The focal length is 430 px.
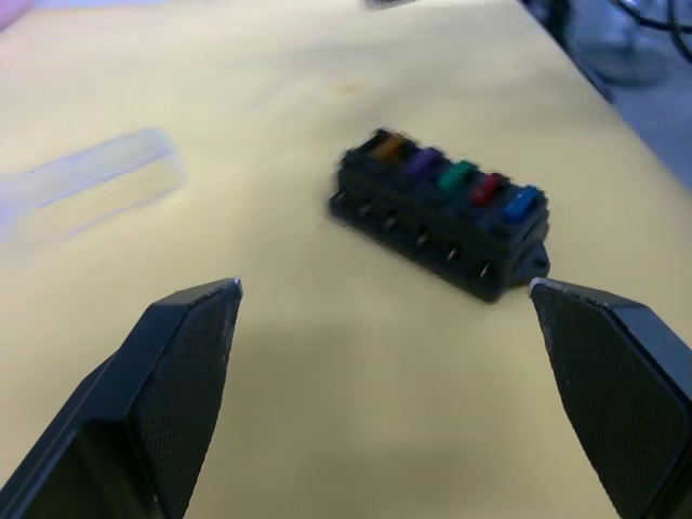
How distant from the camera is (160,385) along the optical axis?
62 millimetres

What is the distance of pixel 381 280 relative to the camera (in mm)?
182

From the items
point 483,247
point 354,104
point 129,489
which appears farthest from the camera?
point 354,104

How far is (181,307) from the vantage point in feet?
0.240

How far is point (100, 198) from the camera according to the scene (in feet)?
0.752

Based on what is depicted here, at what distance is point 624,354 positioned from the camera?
6.8cm

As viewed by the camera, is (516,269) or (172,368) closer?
(172,368)

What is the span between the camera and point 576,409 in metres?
0.081

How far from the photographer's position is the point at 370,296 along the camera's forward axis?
17.6cm

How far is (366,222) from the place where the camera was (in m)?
0.193

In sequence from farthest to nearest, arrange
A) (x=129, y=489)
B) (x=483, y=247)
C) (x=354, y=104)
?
(x=354, y=104)
(x=483, y=247)
(x=129, y=489)

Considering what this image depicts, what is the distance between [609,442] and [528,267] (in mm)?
108

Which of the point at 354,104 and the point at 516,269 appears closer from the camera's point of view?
the point at 516,269

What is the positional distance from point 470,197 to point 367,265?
53 mm

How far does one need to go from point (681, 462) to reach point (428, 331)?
0.348ft

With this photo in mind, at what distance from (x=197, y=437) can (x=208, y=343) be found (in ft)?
0.054

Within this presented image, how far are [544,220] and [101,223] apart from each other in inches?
8.38

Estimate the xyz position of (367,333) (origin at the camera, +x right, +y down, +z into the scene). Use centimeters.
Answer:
(0.9, 2.9, 16.2)

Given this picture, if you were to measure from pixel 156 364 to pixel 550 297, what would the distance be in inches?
3.16

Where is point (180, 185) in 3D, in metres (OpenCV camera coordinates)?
(-0.091, -0.039, 0.234)

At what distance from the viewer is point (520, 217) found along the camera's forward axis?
159 millimetres

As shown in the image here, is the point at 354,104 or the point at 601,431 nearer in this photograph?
the point at 601,431

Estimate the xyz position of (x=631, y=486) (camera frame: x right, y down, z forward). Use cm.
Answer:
(4.5, 3.6, 6.6)
